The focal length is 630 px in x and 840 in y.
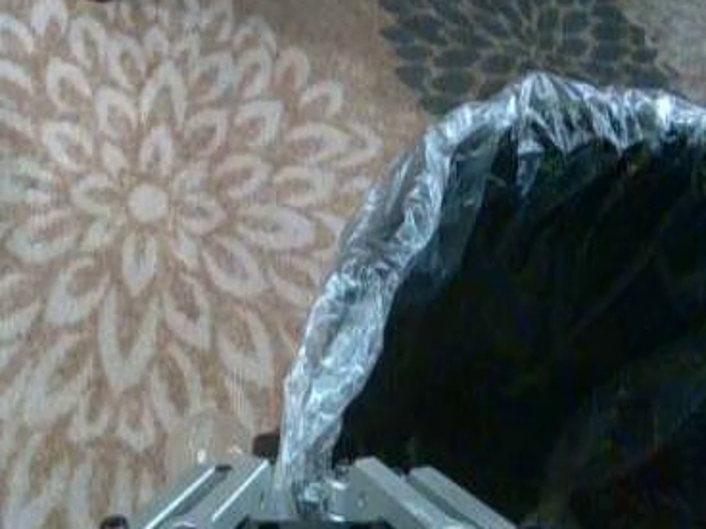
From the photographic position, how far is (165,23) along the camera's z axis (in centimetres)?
58.3

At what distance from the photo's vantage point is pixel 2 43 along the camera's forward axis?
51.5cm

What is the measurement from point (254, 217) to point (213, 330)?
3.53 inches

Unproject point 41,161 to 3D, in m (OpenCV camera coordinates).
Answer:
(-0.254, -0.063, 0.474)

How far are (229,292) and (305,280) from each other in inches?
2.52

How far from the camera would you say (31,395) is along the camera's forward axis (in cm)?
39.4

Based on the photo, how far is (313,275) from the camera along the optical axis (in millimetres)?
507

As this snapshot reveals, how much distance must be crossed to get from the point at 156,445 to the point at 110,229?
14.1cm

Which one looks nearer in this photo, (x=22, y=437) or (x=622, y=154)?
(x=622, y=154)

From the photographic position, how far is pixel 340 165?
0.568 metres

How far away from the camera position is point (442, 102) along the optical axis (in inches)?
25.48

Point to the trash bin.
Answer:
[607, 353]

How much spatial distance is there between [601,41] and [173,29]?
0.508m

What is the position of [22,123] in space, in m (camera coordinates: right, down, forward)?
(-0.277, -0.089, 0.484)

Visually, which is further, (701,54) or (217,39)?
(701,54)

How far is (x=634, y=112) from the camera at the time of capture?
0.718 ft

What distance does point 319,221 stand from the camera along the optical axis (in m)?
0.532

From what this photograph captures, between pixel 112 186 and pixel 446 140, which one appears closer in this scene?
pixel 446 140
